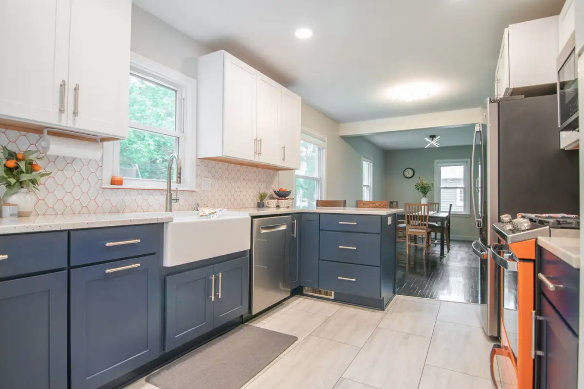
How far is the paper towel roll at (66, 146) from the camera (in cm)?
182.4
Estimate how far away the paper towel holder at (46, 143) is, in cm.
173.9
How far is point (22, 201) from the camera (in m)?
1.622
